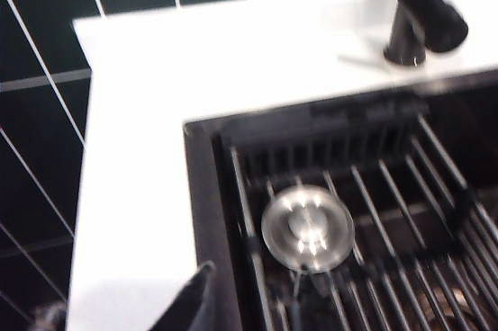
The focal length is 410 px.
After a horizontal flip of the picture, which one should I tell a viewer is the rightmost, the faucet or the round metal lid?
the round metal lid
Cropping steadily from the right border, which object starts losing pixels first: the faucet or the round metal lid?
the faucet
